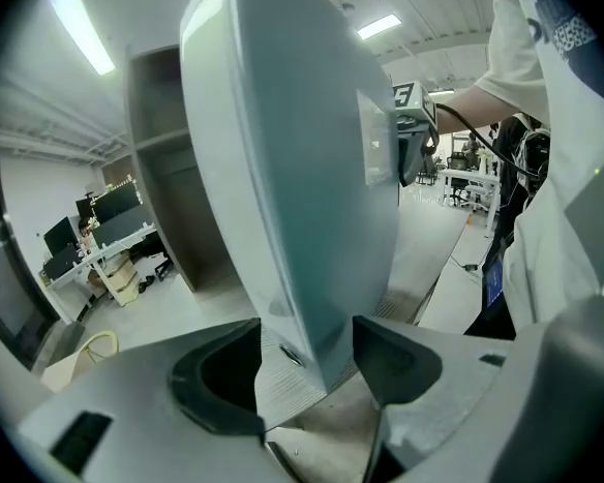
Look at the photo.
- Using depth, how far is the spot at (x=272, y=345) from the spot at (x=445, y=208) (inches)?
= 31.6
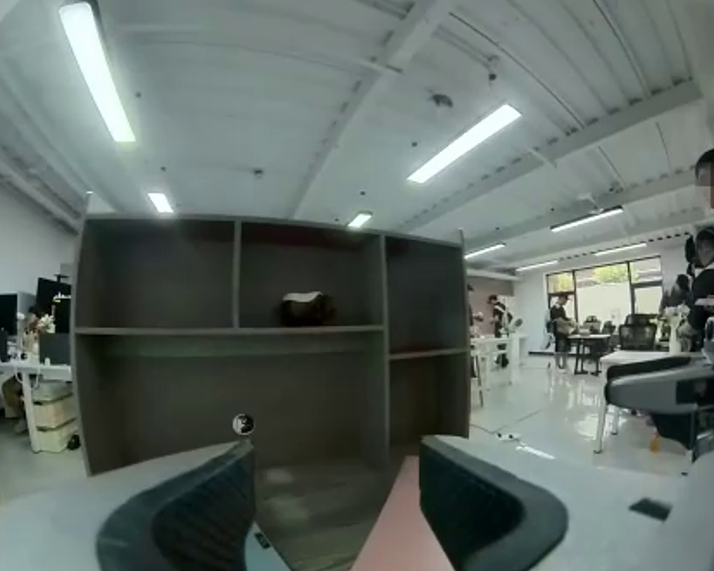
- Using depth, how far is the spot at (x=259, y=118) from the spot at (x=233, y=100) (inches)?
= 11.8
